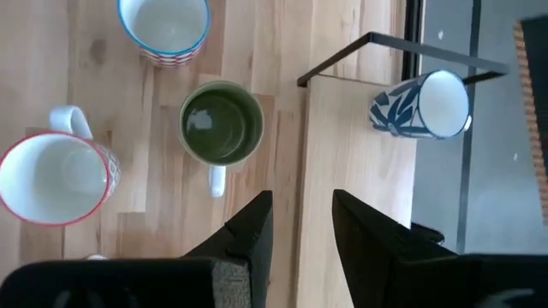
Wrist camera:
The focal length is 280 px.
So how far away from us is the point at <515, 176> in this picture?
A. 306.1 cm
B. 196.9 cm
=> B
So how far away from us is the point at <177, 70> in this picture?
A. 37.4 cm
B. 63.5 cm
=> A
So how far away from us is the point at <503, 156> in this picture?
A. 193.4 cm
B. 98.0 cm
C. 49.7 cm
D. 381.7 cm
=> A
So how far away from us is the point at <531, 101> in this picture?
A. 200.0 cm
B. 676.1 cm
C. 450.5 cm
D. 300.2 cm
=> A
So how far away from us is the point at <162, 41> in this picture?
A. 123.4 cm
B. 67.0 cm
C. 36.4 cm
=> C
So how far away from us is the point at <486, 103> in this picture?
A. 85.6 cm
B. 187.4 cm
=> B
